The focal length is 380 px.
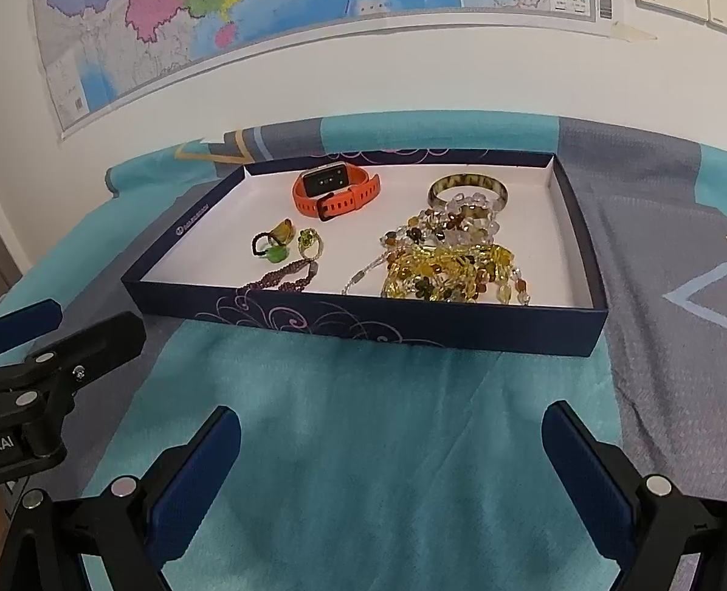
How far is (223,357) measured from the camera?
7.80 inches

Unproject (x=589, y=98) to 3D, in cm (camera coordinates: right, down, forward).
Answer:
(22.3, -20.2, 28.6)

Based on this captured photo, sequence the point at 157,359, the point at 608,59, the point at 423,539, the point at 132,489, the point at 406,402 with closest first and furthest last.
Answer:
1. the point at 132,489
2. the point at 423,539
3. the point at 406,402
4. the point at 157,359
5. the point at 608,59

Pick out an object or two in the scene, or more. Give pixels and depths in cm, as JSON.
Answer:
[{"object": "tabletop", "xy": [387, 494], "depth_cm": 12.8}]

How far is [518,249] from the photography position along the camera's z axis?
0.730 feet

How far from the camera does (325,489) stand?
5.26 inches

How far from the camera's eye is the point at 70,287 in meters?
0.303

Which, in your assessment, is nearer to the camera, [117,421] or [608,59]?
[117,421]

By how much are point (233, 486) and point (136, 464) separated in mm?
62

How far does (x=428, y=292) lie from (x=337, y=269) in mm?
69

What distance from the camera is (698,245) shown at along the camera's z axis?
19.4 cm

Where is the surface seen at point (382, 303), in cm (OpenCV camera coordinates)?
(0.8, 0.3, 16.6)

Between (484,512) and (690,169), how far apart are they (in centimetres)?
39.6

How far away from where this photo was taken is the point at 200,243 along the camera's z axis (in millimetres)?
294

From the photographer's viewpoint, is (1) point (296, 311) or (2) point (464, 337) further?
(1) point (296, 311)

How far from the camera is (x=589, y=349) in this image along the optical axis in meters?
0.150

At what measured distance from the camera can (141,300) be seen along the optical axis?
23.3 cm

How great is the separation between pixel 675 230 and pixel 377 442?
269mm
